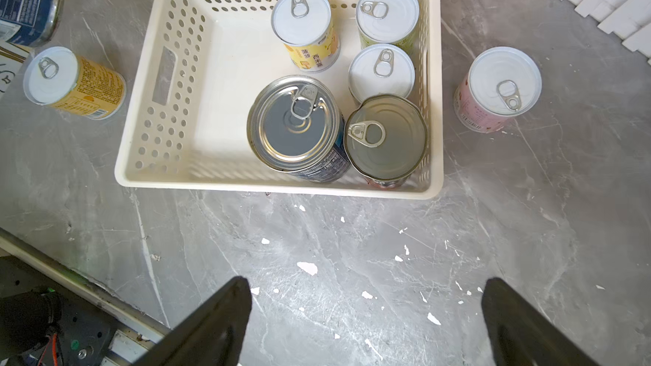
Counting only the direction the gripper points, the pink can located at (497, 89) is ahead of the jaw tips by 0.204m.
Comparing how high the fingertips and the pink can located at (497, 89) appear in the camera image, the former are lower.
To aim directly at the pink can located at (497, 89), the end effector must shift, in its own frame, up.
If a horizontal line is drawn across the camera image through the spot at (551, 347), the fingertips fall above it.
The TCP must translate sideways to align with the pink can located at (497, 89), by 0.146m right.
